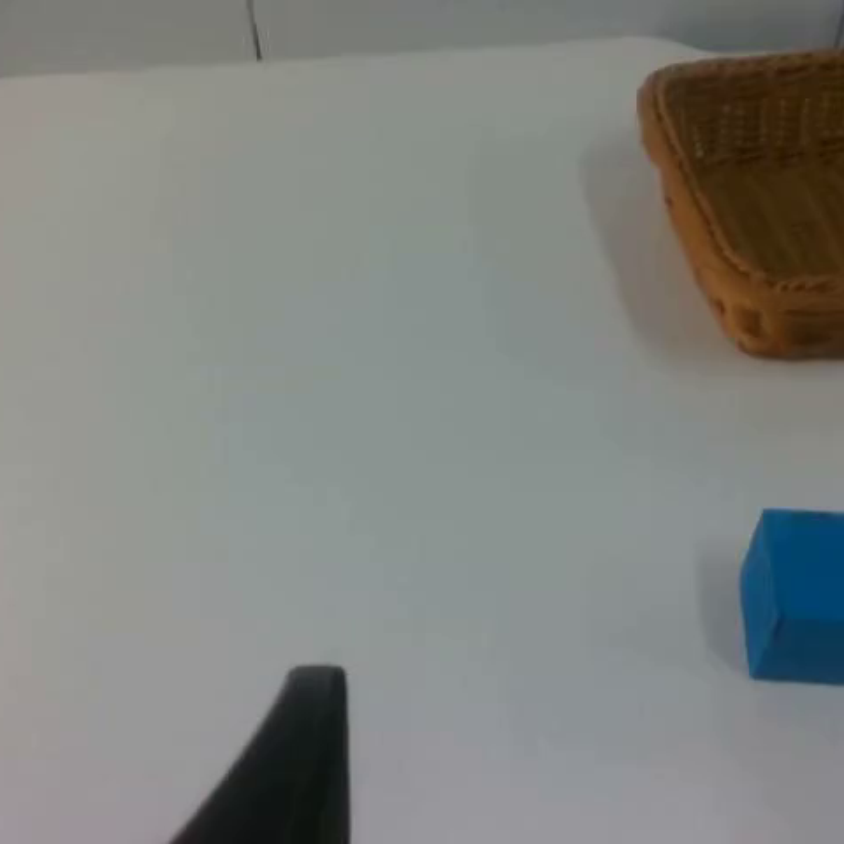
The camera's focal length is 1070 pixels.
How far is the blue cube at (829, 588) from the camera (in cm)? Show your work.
Real span ≈ 6.6 cm
Edges: (824, 682), (834, 512)
Span in pixels = √((834 - 824)² + (682 - 512)²) = 170 px
Depth = focal length × real span / span in pixels = 1070 × 6.6 / 170 = 41.5 cm
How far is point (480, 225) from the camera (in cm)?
61.9
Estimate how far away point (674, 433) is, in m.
0.512
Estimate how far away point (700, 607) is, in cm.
45.0
